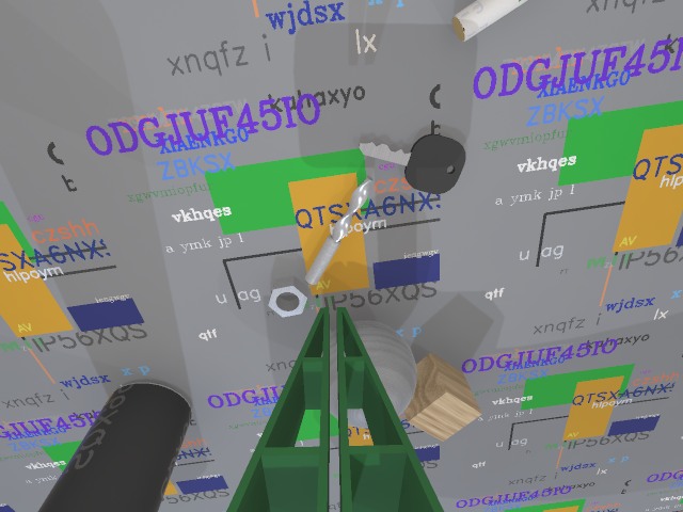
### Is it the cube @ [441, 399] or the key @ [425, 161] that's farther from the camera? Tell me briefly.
Farther: the cube

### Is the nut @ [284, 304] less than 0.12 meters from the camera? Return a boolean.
false

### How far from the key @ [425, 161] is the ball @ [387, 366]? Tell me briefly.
Around 0.101 meters, point to point.

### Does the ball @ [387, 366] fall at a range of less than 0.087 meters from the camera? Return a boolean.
false

